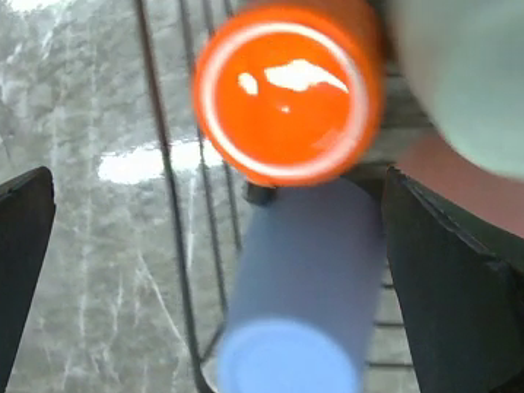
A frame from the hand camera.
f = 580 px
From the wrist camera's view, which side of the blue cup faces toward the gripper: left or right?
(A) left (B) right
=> A
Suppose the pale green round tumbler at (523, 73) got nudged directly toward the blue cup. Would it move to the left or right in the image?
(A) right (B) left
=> B
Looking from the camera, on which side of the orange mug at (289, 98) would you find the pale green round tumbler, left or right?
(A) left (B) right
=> B
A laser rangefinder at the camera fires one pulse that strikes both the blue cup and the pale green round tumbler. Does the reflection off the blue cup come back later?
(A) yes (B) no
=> A
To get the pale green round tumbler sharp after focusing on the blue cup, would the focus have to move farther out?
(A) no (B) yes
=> A
